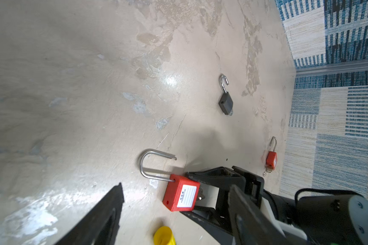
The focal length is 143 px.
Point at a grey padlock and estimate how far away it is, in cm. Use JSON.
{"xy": [225, 102], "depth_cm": 26.4}
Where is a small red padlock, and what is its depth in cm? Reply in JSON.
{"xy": [271, 159], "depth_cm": 48.3}
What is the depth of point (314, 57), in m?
0.668
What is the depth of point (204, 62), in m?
0.237
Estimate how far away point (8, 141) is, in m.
0.100
